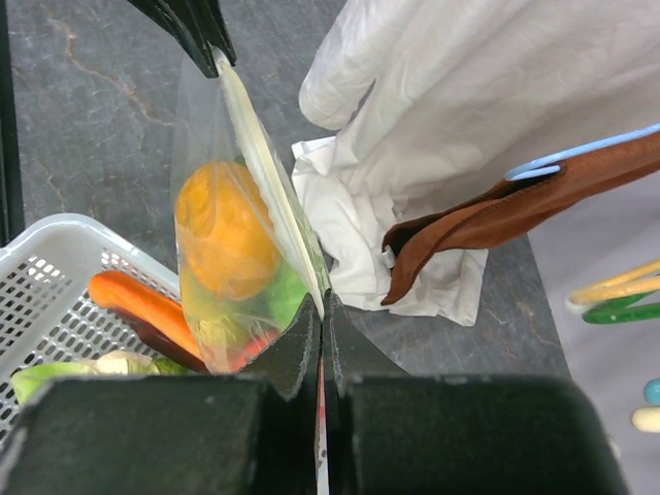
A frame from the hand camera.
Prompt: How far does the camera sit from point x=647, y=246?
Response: I'd say 21.0 inches.

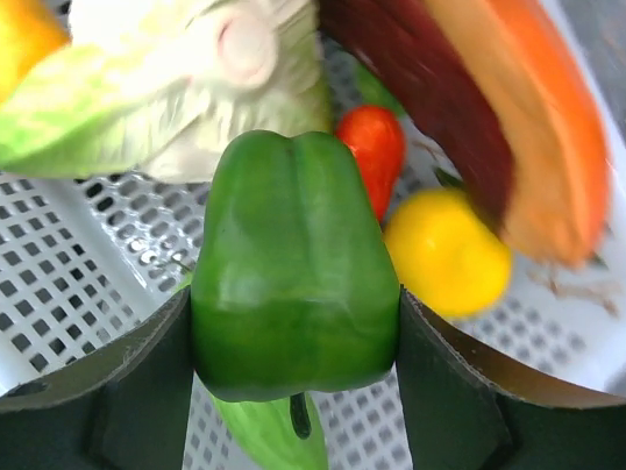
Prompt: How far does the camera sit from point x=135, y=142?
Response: I'd say 7.3 inches.

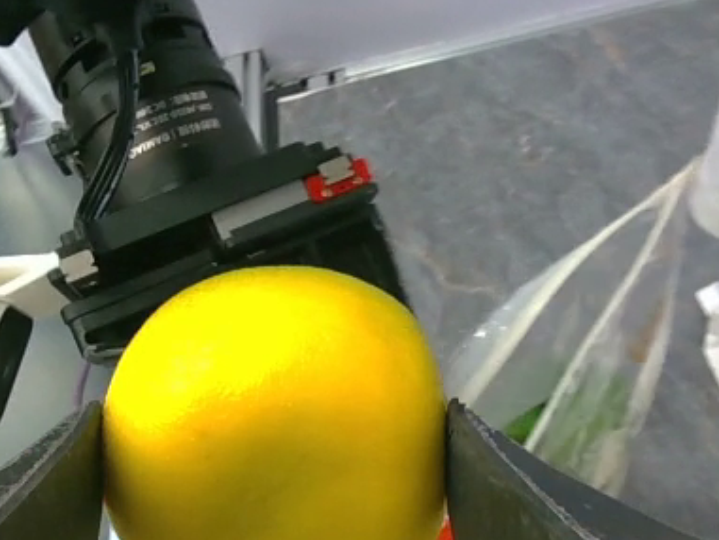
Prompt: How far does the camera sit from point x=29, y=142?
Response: I'd say 32.5 inches.

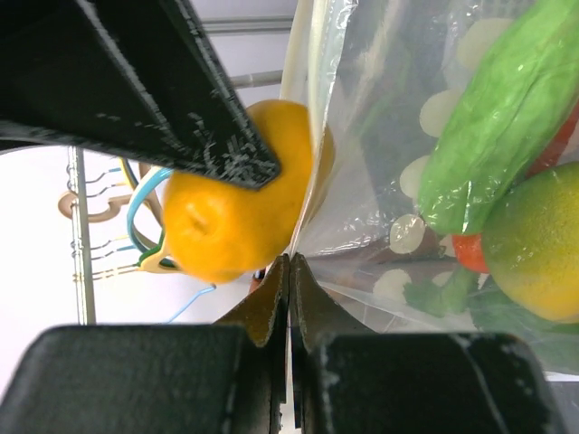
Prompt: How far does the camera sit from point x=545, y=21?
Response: I'd say 5.7 inches.

